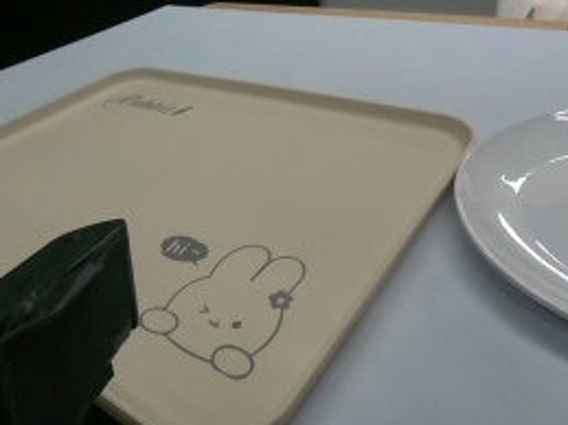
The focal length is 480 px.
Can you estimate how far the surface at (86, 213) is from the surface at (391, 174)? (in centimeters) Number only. 20.1
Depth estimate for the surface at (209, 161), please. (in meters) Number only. 0.350
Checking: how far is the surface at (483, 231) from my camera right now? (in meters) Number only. 0.235
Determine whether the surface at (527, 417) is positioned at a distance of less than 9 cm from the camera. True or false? false
